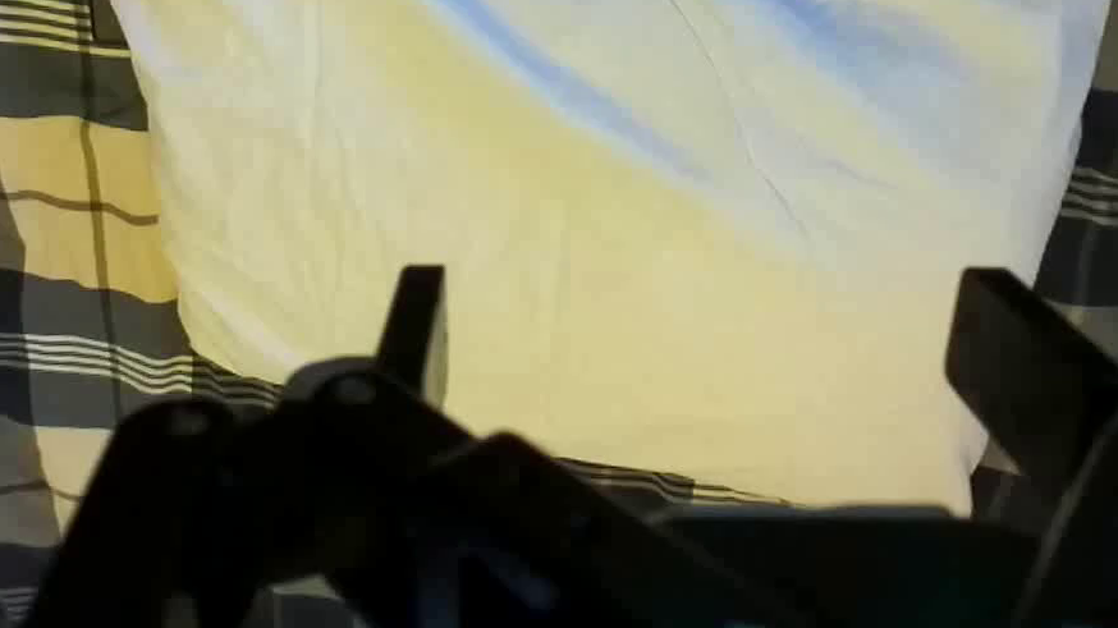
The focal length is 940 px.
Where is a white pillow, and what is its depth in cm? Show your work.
Position in the image: (705, 118)
Edge pixels: (151, 125), (1057, 207)
Apparent span = √((1057 − 151)² + (207 − 125)²) = 910 px
Actual span ≈ 59.2 cm
Depth = focal length × actual span / apparent span = 940 × 59.2 / 910 = 61.2 cm
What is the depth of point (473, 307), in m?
0.66
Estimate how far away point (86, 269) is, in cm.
81.1
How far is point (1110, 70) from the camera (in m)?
0.59
